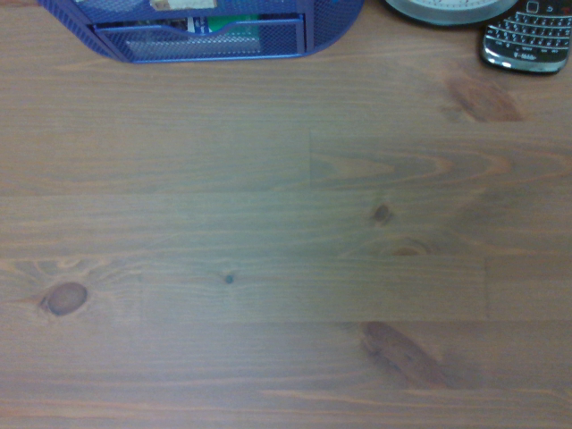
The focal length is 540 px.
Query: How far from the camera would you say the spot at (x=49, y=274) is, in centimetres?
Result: 38.5
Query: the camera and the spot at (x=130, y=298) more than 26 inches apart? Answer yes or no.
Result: No
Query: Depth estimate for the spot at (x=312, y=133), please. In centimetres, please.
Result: 38.4
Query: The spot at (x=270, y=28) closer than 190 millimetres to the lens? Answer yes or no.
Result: No
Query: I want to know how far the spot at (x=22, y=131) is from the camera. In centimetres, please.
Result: 38.9
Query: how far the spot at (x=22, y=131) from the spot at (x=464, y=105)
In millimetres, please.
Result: 310
